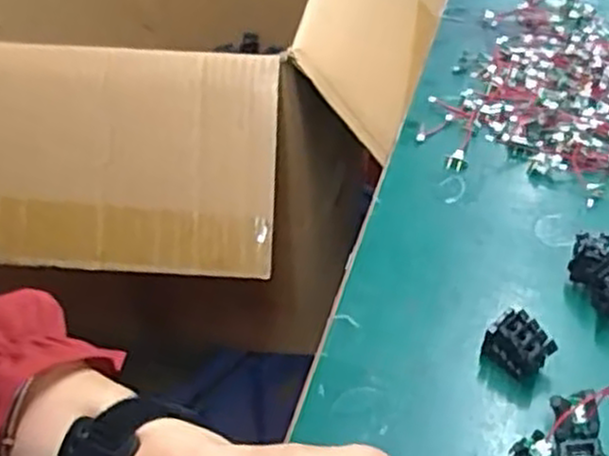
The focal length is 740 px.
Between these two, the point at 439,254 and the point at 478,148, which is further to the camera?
the point at 478,148

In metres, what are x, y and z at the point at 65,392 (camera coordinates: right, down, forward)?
(-0.105, 0.073, 0.347)

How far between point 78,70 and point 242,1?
0.536 metres

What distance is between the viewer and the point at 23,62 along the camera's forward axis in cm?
61.9

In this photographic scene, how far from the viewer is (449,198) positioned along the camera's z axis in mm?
475

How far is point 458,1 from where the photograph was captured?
0.645m

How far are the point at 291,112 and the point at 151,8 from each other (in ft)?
1.973

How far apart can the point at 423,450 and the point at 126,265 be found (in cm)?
33.3

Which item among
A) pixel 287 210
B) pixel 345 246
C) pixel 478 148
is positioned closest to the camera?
pixel 478 148

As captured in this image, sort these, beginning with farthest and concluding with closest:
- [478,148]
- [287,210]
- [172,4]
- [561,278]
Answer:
[172,4], [287,210], [478,148], [561,278]

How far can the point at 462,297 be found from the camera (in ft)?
1.363

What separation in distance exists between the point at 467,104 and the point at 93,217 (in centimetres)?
30.4

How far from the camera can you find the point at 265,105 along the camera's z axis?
588mm

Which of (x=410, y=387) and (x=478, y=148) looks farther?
(x=478, y=148)

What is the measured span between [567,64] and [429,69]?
10.7cm

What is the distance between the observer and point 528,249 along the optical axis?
0.438 metres

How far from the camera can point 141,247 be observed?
604 mm

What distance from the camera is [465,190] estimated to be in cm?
47.9

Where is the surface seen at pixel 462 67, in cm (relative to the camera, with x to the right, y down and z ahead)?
(12.4, -12.6, 57.2)

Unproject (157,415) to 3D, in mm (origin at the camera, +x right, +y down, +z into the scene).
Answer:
(-63, 82, 335)

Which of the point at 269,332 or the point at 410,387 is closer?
the point at 410,387

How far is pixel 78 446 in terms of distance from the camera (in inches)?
12.88

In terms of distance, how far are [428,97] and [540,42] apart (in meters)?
0.117
